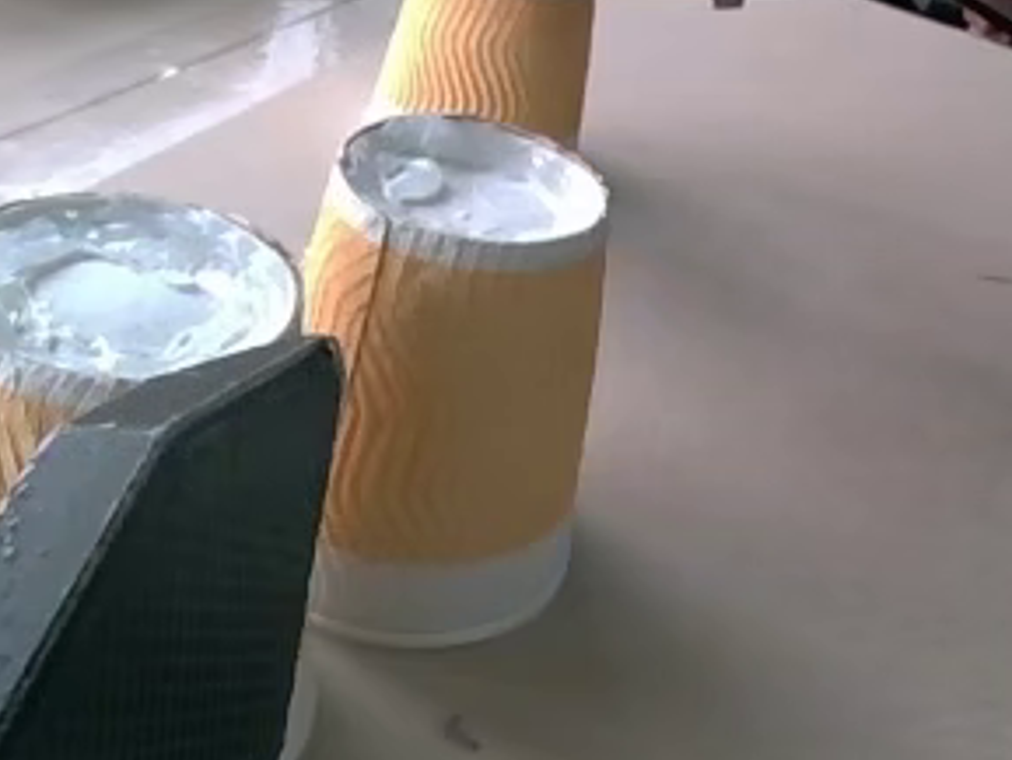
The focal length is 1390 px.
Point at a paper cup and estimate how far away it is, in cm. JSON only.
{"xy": [460, 236], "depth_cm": 23.9}
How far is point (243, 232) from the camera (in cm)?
21.9
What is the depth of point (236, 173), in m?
0.413
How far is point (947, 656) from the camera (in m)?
0.303
